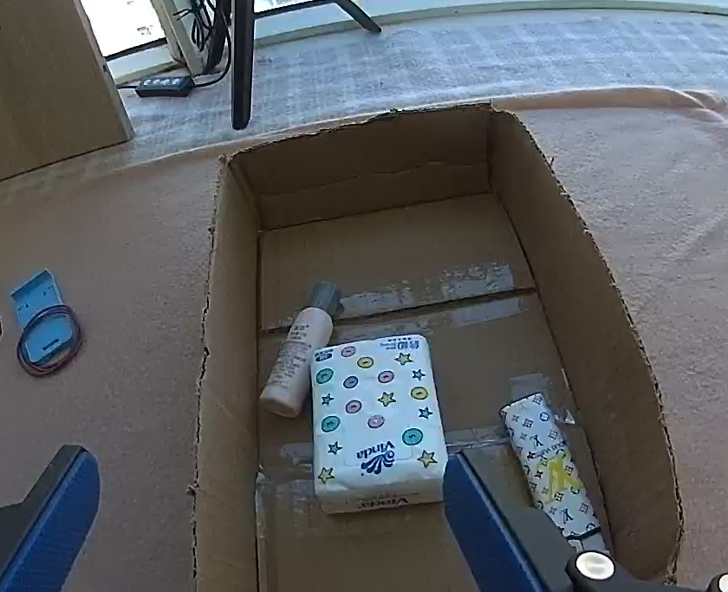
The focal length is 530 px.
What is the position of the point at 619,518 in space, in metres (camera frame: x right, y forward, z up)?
(0.110, 0.190, -0.089)

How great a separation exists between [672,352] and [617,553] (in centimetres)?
11.4

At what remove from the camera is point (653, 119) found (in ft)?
1.196

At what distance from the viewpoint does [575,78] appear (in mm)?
414

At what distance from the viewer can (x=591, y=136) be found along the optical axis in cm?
35.8

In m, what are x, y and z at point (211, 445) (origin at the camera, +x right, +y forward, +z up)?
(-0.057, 0.192, -0.058)

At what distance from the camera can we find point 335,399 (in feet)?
0.733

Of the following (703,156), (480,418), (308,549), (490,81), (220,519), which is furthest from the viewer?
(490,81)

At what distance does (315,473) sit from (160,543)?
0.092 meters

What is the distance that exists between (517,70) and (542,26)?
10.5 cm

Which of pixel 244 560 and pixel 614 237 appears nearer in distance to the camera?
pixel 244 560

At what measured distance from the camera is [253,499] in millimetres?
222

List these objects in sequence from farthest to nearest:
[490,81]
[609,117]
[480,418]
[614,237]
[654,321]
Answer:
[490,81], [609,117], [614,237], [654,321], [480,418]

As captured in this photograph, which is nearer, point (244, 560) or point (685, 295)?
point (244, 560)

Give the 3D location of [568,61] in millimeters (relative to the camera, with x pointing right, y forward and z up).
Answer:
(195, 433, 212)

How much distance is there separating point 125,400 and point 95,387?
2.5 cm

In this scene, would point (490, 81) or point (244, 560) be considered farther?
point (490, 81)

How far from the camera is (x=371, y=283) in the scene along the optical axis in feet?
0.971

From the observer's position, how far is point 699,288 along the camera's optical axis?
270 millimetres

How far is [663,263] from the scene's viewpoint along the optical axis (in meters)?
0.284

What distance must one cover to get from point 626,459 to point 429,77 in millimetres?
353

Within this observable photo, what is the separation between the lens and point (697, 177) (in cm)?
32.3

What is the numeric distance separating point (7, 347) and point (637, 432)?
37.8cm
